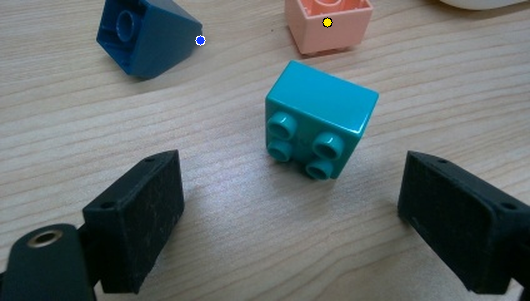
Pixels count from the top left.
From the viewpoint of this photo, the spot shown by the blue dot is 0.144 meters away.
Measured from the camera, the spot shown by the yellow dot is 0.120 meters away.
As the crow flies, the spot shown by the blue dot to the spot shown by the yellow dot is 0.067 meters.
